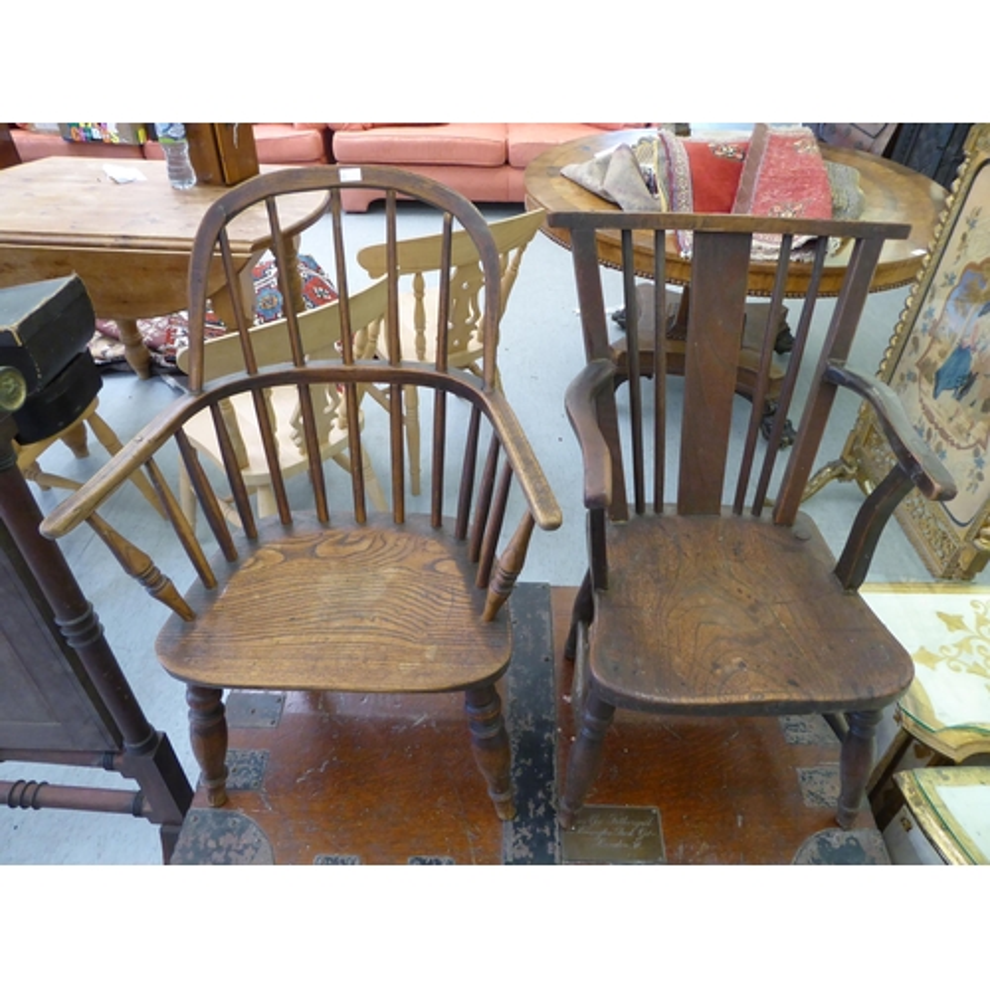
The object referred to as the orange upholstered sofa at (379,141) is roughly 1.85 m long.
